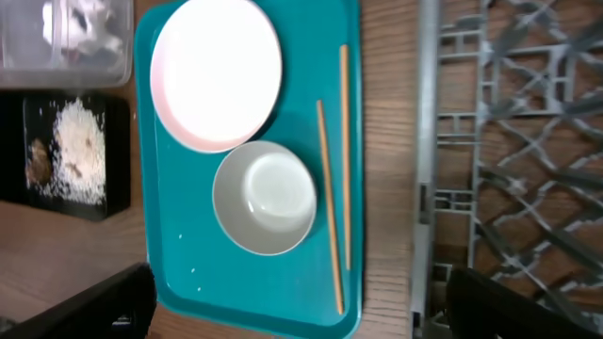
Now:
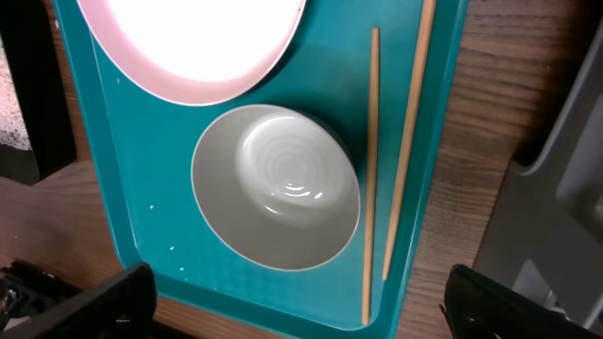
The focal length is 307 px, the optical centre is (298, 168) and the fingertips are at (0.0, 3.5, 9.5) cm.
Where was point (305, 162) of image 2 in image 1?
[286, 185]
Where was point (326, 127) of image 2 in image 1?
[296, 157]
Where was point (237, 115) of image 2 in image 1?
[242, 151]
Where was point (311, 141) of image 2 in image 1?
[288, 170]
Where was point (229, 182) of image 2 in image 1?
[237, 202]
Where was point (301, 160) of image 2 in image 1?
[283, 184]
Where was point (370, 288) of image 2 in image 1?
[340, 281]
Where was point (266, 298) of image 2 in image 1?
[266, 305]
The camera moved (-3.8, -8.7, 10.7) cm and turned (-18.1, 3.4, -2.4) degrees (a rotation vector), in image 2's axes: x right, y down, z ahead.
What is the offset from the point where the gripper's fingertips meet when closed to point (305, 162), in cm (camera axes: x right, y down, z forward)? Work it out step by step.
In image 1: (286, 185)
Lens distortion: small
Corrected for the turn = (286, 185) rotated by (18.1, -3.4, 2.4) degrees = (268, 85)
Shift in y = 85 - 162 = -77 px
Pixels from centre = 85 - 168 = -83 px
Depth = (focal length * move down - pixels from centre * move ahead) / shift = (307 * (-8.7) - (-83) * 10.7) / (-77) = (-2670.9 - (-888.1)) / (-77) = -1782.8 / (-77) = 23.2 cm
Right of the camera = (x - centre x) * depth / focal length = (305 - 298) * 23.2 / 307 = 0.5 cm
Down from the camera = (y - centre y) * depth / focal length = (162 - 168) * 23.2 / 307 = -0.5 cm
Offset = (right, down, depth) - fingertips = (0.5, -0.5, 23.2) - (0.0, 3.5, 9.5) = (0.5, -4.0, 13.7) cm
Between the fingers? no
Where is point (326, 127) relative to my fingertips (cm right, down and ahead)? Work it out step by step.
In image 1: (296, 157)
Lens distortion: small
Corrected for the turn = (296, 157) rotated by (18.1, -3.4, 2.4) degrees = (280, 55)
Shift in y = 55 - 127 = -72 px
Pixels from centre = 55 - 168 = -113 px
Depth = (focal length * move down - pixels from centre * move ahead) / shift = (307 * (-8.7) - (-113) * 10.7) / (-72) = (-2670.9 - (-1209.1)) / (-72) = -1461.8 / (-72) = 20.3 cm
Right of the camera = (x - centre x) * depth / focal length = (326 - 298) * 20.3 / 307 = 1.9 cm
Down from the camera = (y - centre y) * depth / focal length = (127 - 168) * 20.3 / 307 = -2.7 cm
Offset = (right, down, depth) - fingertips = (1.9, -2.7, 20.3) - (0.0, 3.5, 9.5) = (1.9, -6.2, 10.8) cm
Between the fingers? no
